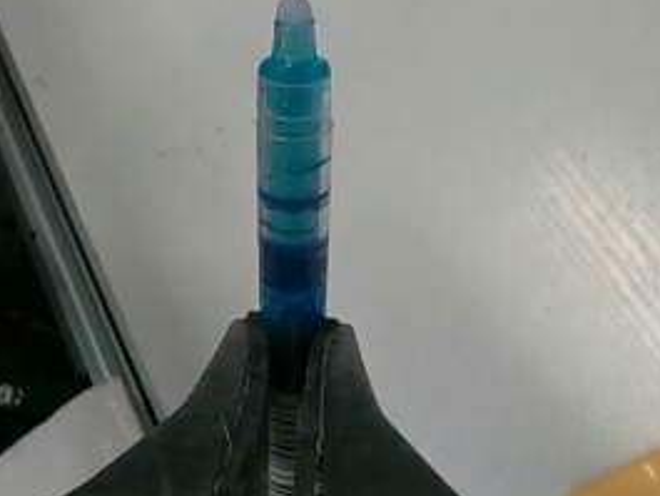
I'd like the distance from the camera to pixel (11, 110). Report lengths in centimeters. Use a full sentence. Pixel (11, 110) appears at a camera distance of 55.9 centimeters.
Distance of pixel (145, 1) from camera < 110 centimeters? Yep.
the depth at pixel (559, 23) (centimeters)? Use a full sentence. Pixel (559, 23) appears at a camera distance of 41.9 centimeters.
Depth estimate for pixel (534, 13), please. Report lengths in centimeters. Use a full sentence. Looking through the camera, pixel (534, 13) is about 42.6 centimeters away.
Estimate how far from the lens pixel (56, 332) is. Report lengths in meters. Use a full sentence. Pixel (56, 332) sits 0.479 meters from the camera.
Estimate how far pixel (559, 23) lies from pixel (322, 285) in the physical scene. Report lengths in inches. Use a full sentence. In the real scene, pixel (322, 285) and pixel (559, 23) are separated by 12.3 inches, point to point.
